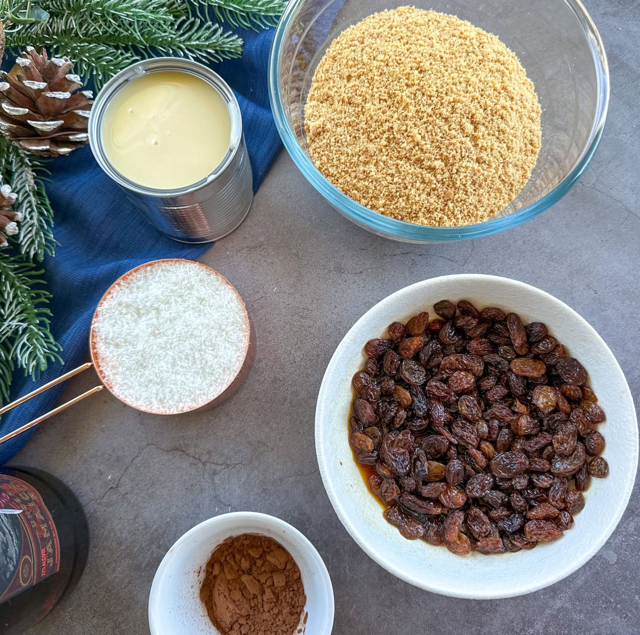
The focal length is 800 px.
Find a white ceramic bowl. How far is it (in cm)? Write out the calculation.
Pixel: (474, 564)
Endpoints: (372, 310), (569, 571)
Size in pixels = √((569 - 372)² + (571 - 310)²) = 327 px
Real size ≈ 16.4 cm
Depth = focal length × real size / size in pixels = 800 × 16.4 / 327 = 40.1 cm
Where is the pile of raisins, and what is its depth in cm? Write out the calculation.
Pixel: (476, 429)
Endpoints: (370, 340), (572, 519)
Size in pixels = √((572 - 370)² + (519 - 340)²) = 270 px
Real size ≈ 14.0 cm
Depth = focal length × real size / size in pixels = 800 × 14.0 / 270 = 41.5 cm
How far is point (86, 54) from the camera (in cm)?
44.1
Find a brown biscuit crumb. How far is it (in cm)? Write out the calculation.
Pixel: (423, 118)
Endpoints: (316, 73), (535, 163)
Size in pixels = √((535 - 316)² + (163 - 73)²) = 237 px
Real size ≈ 12.3 cm
Depth = focal length × real size / size in pixels = 800 × 12.3 / 237 = 41.5 cm
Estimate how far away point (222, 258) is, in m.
0.478
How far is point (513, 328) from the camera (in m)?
0.419
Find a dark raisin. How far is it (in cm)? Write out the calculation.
Pixel: (420, 504)
Endpoints: (398, 498), (441, 511)
Size in pixels = √((441 - 398)² + (511 - 498)²) = 45 px
Real size ≈ 2.3 cm
Depth = focal length × real size / size in pixels = 800 × 2.3 / 45 = 40.9 cm
